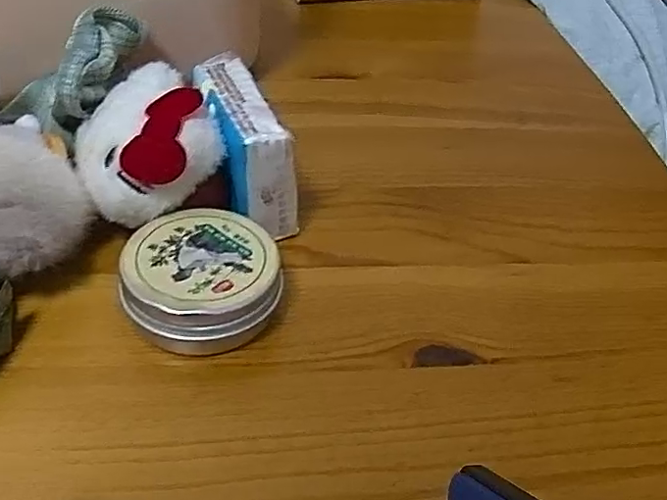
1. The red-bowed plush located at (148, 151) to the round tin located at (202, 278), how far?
It comes to 0.046 meters.
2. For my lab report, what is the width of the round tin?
roughly 0.053 meters
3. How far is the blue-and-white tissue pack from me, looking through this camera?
It's about 0.242 meters away.
